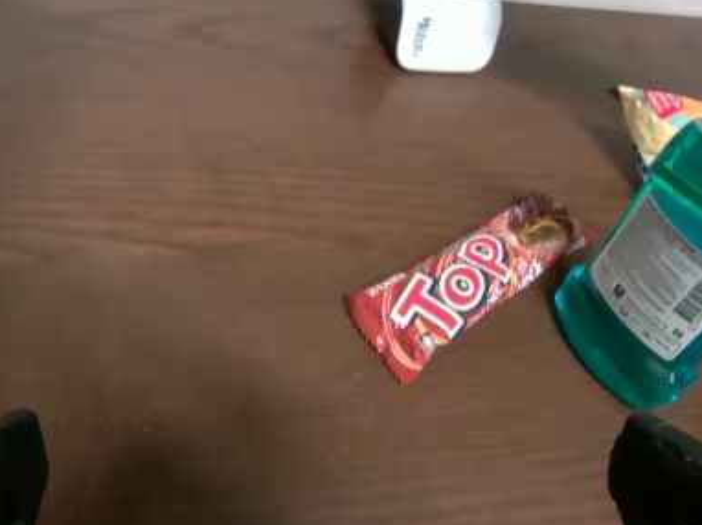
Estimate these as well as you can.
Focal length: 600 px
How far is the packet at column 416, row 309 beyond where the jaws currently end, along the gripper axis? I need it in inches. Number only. 7.1
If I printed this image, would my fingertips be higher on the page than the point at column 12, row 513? yes
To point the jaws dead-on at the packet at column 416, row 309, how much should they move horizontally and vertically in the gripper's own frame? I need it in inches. 1.8 right; 3.6 down
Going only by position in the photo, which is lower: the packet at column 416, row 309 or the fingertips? the fingertips
